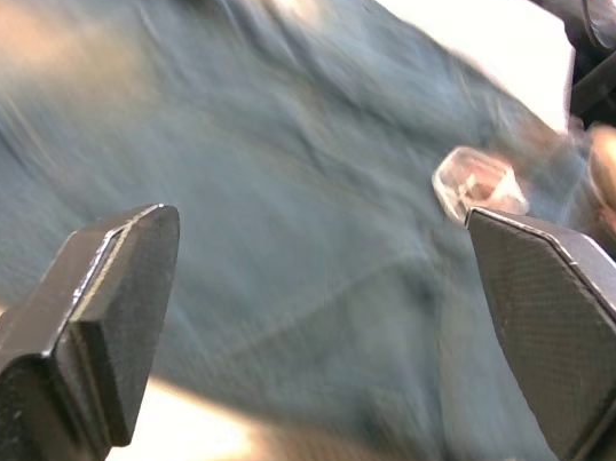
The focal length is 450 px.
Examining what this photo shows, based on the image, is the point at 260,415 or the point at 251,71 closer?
the point at 260,415

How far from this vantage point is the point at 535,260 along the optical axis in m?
0.080

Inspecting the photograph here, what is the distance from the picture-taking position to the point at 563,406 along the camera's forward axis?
0.074 meters

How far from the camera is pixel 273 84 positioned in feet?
1.070

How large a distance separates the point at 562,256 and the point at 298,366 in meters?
0.168

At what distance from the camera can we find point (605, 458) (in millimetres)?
68

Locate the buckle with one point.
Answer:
(479, 181)

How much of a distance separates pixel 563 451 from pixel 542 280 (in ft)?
0.088

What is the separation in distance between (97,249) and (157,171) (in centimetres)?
19.2

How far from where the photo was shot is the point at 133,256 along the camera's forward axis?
0.237ft

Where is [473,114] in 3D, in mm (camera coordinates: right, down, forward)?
(154, -108, 425)

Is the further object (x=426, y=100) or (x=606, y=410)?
(x=426, y=100)

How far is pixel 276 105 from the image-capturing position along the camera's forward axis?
1.042 feet

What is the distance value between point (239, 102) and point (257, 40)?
2.67 inches

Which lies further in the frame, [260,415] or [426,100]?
[426,100]

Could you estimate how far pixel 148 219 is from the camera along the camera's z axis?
84 millimetres

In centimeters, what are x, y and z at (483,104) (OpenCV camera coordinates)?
(17.1, -12.3, 44.5)

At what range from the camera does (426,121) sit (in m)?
0.382
